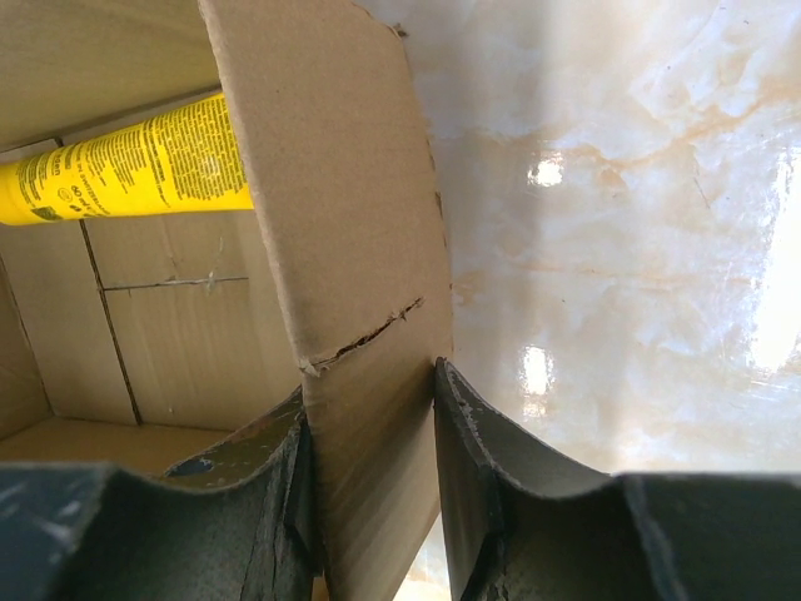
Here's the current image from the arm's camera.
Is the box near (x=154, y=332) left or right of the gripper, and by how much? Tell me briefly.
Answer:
Roughly 4.7 inches to the left for the box.
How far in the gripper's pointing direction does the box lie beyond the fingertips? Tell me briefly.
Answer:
Estimated 2.6 inches.
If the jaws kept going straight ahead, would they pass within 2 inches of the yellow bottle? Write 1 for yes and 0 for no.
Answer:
0
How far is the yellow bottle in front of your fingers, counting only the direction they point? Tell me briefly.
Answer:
2.9 inches from the fingertips.
